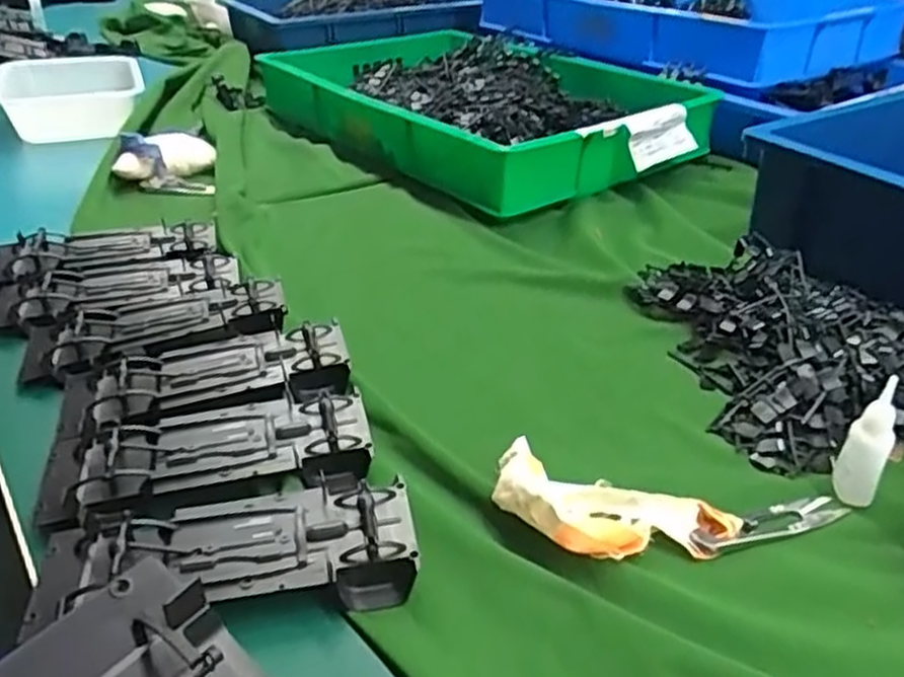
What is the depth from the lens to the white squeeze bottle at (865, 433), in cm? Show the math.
Edge pixels: (895, 374), (844, 503)
Physical span parallel to the image plane ≈ 8.3 cm
Span in pixels = √((895 - 844)² + (503 - 374)²) = 139 px
Focal length ≈ 780 px
Depth = focal length × physical span / span in pixels = 780 × 8.3 / 139 = 46.6 cm
